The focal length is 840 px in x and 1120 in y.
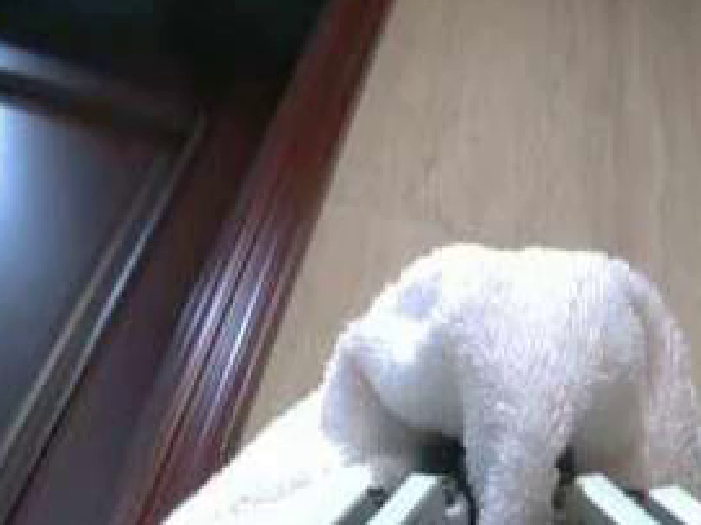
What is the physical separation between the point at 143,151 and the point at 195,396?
353 mm

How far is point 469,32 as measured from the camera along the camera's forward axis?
0.86 metres

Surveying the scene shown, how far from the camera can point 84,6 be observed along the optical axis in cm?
100.2

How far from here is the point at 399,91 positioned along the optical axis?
808mm

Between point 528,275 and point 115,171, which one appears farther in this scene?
point 115,171

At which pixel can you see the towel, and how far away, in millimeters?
(495, 386), 193 millimeters

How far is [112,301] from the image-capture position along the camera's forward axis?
0.78 m

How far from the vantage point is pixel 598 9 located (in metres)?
0.89

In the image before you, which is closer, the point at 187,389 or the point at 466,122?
the point at 187,389

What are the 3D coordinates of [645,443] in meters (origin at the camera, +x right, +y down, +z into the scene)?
(0.074, 0.034, 0.204)

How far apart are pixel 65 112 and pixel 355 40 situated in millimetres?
326

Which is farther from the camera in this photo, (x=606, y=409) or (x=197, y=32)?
(x=197, y=32)

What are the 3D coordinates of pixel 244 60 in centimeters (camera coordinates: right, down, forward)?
(-11.6, -17.3, 96.6)

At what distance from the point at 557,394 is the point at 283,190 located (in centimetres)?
54.5

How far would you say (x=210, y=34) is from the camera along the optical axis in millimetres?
969

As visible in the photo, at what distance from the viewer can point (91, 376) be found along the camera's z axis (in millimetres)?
740

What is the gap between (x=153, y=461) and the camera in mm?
572

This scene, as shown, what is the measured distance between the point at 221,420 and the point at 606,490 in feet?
1.46
